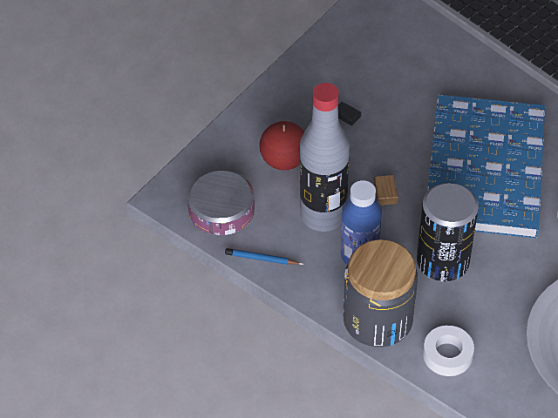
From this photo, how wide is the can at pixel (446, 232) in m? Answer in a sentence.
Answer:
My estimate is 0.06 m.
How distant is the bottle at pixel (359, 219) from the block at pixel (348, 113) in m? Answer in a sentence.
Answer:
It's about 0.26 m.
